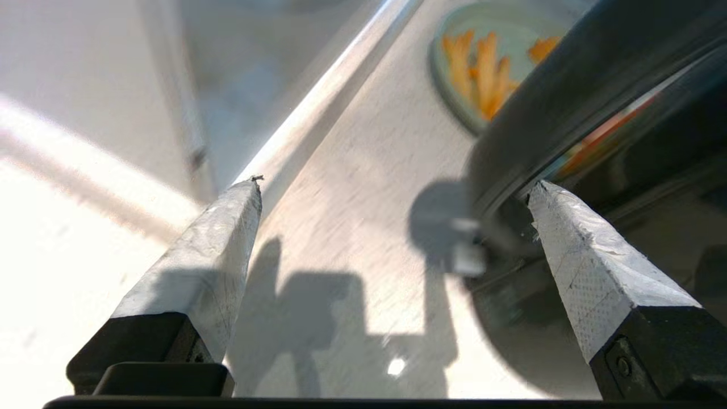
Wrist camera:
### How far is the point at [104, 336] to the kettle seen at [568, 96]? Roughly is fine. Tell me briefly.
Straight line: 131 mm.

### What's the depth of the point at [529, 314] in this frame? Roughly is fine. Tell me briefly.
Its depth is about 200 mm.

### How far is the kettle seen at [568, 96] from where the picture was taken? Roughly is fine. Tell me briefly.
Around 111 mm.

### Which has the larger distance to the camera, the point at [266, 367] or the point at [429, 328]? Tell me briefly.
Looks like the point at [429, 328].

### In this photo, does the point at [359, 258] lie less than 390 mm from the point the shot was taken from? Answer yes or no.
Yes.

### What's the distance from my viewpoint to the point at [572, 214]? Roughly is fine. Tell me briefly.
It's 100 mm away.

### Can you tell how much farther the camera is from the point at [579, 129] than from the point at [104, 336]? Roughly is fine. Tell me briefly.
The point at [579, 129] is farther by 42 mm.

